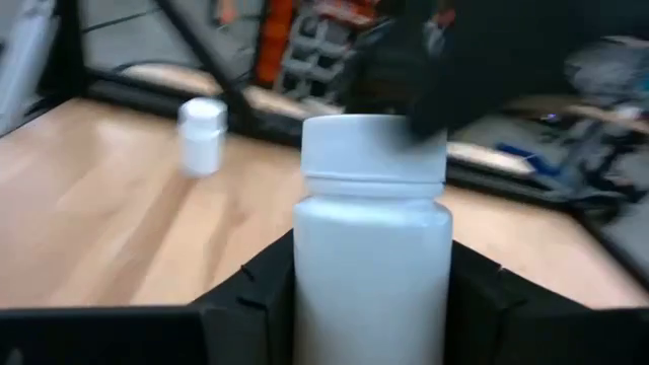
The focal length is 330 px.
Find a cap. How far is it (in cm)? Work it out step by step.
Pixel: (355, 151)
Opposite edges: (302, 145), (446, 151)
Span in the image = sqrt((446 - 302)**2 + (151 - 145)**2) = 144 px
Real span ~ 3.4 cm
Depth = focal length * real span / span in the image = 330 * 3.4 / 144 = 7.8 cm
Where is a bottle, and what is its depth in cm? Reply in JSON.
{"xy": [372, 231], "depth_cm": 7.0}
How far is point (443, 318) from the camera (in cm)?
8.1
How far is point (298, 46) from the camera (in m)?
2.06
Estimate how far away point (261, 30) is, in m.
2.24
